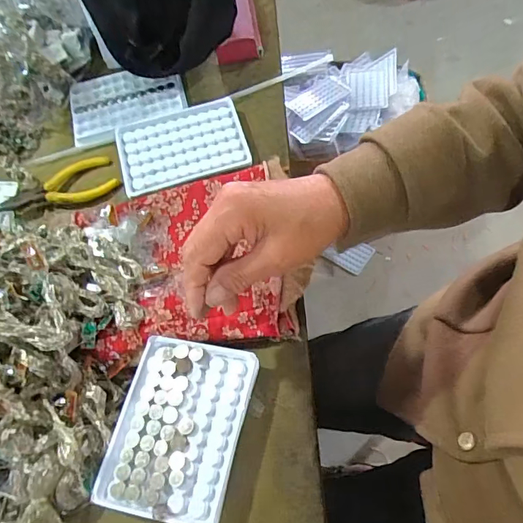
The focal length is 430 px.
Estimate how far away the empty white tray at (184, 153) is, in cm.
45.2
